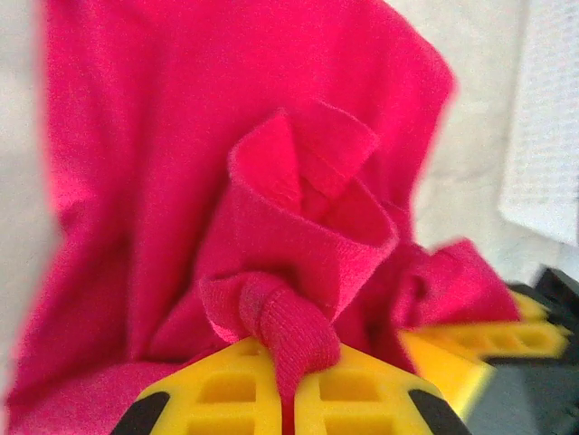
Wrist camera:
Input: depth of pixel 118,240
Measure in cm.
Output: Maybe 14.6 centimetres.
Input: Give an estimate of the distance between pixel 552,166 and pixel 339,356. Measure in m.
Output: Looks like 0.390 metres.
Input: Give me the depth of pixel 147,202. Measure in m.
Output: Close to 0.146 metres.
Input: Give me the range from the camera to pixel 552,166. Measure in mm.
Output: About 354 millimetres.
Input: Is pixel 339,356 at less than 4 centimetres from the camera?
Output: no
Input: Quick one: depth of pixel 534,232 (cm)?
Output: 49.1 centimetres, roughly.
